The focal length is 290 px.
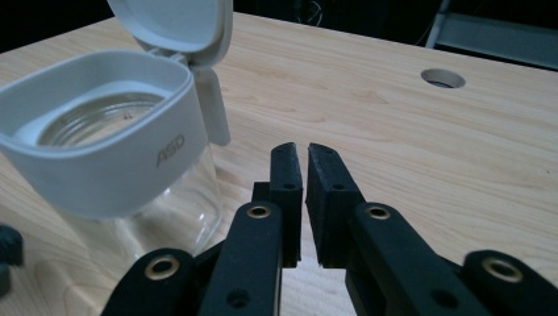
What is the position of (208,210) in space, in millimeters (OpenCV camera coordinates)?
(-46, 34, 187)

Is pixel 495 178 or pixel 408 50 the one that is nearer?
pixel 495 178

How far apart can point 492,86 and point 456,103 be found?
0.07 m

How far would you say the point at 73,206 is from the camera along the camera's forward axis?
0.11 meters

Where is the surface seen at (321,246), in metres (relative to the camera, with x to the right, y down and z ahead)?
(0.012, 0.024, 0.078)

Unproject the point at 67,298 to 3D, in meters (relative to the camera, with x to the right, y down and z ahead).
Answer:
(-0.120, 0.080, 0.162)

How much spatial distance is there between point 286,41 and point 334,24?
1.56m

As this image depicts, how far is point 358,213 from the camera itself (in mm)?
69

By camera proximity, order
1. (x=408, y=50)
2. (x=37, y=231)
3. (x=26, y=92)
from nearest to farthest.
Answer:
1. (x=26, y=92)
2. (x=37, y=231)
3. (x=408, y=50)

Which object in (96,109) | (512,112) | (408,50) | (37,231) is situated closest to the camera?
(96,109)

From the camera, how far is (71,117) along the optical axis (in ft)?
0.48

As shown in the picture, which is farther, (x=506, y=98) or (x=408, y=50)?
(x=408, y=50)

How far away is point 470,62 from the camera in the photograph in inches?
14.88

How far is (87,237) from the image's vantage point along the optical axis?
182 millimetres

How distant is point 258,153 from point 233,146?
0.080ft

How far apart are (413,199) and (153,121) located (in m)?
0.19

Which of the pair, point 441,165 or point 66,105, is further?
point 441,165

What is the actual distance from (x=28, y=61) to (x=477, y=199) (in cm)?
54.2

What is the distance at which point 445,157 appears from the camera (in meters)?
0.25

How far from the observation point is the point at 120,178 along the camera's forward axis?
0.11m

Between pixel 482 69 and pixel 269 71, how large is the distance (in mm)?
275

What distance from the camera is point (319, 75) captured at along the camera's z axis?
13.79 inches

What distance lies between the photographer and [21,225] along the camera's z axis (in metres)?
0.20
